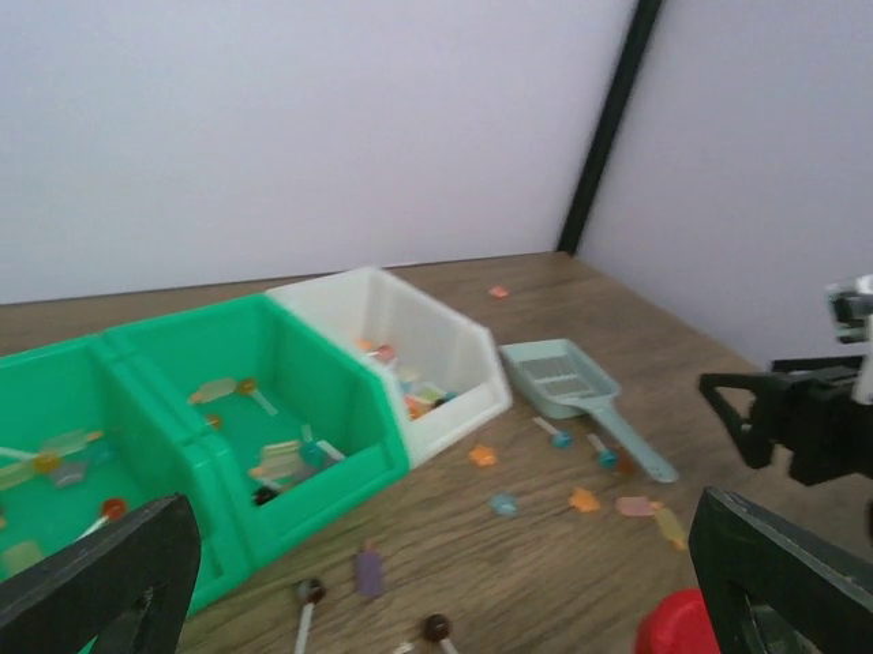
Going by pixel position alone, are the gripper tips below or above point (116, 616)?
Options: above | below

above

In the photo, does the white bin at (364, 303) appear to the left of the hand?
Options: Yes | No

Yes

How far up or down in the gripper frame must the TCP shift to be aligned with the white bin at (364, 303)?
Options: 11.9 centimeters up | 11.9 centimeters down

11.9 centimeters down

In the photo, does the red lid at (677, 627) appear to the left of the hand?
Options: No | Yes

No

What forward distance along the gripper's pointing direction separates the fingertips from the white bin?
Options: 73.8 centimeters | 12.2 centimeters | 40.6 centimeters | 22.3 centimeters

40.6 centimeters

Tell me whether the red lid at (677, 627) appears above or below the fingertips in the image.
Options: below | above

below

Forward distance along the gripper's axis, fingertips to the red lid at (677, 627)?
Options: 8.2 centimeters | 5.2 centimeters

5.2 centimeters

